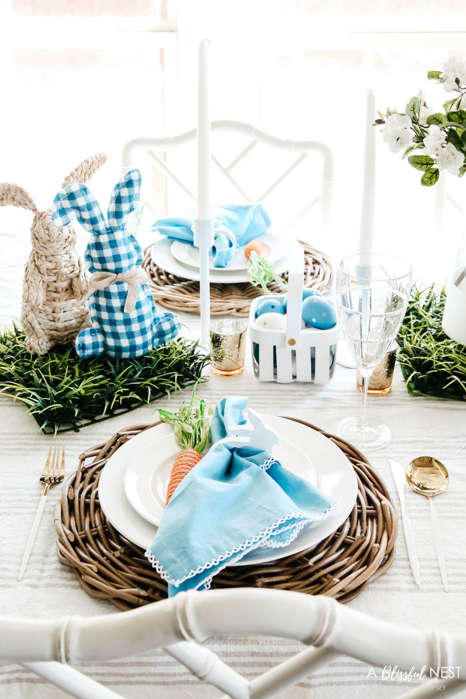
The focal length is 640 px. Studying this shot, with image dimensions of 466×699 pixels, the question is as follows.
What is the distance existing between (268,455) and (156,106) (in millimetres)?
2642

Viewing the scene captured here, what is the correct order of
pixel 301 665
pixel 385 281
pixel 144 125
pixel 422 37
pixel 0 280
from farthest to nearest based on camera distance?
pixel 144 125 > pixel 422 37 > pixel 0 280 > pixel 385 281 > pixel 301 665

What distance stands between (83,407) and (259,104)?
2.35 metres

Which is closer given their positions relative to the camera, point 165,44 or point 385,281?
point 385,281

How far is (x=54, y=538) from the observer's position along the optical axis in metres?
0.69

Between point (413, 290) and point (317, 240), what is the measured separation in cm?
53

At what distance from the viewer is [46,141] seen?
3279 millimetres

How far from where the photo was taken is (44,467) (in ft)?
2.62

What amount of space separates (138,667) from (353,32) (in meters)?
2.68

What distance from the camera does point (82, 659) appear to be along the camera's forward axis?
347mm

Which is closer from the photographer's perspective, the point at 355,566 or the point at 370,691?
the point at 370,691

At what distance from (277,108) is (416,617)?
106 inches

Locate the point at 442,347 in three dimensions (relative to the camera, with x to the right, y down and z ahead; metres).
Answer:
(0.33, 0.00, 1.03)

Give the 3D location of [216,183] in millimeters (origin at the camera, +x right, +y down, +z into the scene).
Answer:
(-72, -746, 2893)

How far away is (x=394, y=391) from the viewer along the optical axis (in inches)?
39.0

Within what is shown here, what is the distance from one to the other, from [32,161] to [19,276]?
224 cm

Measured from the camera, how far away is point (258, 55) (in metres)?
2.73

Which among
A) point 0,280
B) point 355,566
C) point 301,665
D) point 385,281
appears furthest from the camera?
point 0,280

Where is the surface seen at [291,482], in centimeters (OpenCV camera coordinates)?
(6, 14, 69)

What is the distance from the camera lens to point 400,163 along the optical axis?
3.14 metres

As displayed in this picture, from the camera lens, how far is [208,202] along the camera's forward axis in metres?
1.01

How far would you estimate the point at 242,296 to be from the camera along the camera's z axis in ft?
4.09

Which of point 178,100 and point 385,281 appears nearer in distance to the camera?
point 385,281
